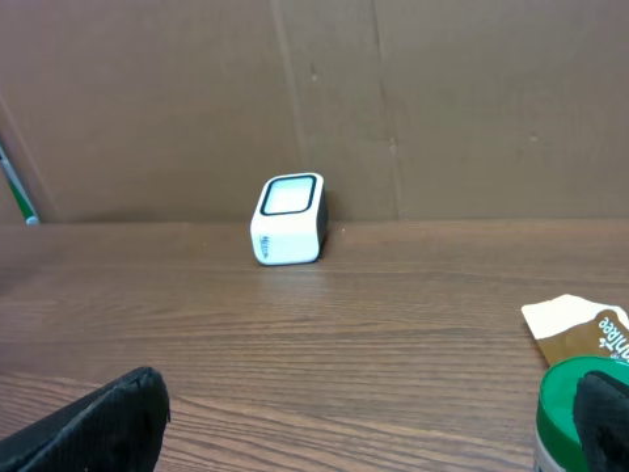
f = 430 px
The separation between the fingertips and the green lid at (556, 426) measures 14.5cm.
